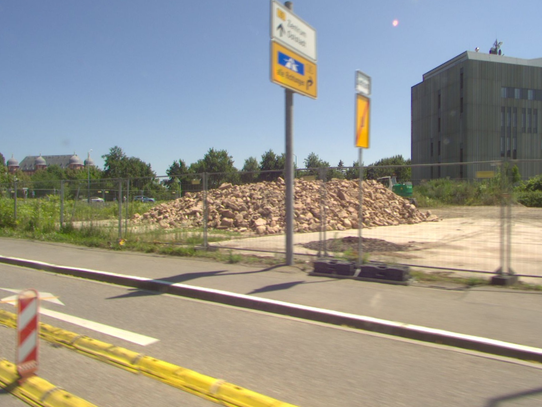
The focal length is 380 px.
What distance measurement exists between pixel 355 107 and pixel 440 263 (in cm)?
412

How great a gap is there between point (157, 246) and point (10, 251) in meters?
4.33

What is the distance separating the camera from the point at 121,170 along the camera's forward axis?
244 ft

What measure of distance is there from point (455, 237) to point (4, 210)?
730 inches

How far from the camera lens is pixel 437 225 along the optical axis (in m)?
17.7

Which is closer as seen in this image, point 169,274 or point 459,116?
point 169,274

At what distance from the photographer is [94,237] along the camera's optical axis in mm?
12574

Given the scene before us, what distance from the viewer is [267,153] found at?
7940cm

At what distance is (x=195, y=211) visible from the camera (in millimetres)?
19444

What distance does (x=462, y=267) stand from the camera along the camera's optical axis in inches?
308

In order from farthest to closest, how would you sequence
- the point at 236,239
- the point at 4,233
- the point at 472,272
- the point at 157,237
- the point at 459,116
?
the point at 459,116 → the point at 4,233 → the point at 236,239 → the point at 157,237 → the point at 472,272

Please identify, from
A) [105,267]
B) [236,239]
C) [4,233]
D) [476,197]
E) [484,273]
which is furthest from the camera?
[476,197]

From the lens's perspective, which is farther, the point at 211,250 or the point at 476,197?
the point at 476,197

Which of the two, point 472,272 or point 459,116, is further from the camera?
point 459,116

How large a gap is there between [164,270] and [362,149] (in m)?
4.67

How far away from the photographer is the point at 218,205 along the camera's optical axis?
18.2 meters

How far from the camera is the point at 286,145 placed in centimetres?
771

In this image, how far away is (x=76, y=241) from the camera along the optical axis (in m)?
12.9

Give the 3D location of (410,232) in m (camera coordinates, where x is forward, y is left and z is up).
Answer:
(15.15, -5.66, -1.12)

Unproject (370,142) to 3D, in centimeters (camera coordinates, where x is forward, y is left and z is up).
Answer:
(684, -181, 106)

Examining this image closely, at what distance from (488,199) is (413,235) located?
113 ft

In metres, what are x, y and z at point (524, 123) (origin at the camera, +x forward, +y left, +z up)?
(65.31, -45.44, 13.83)

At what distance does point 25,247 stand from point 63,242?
1063mm
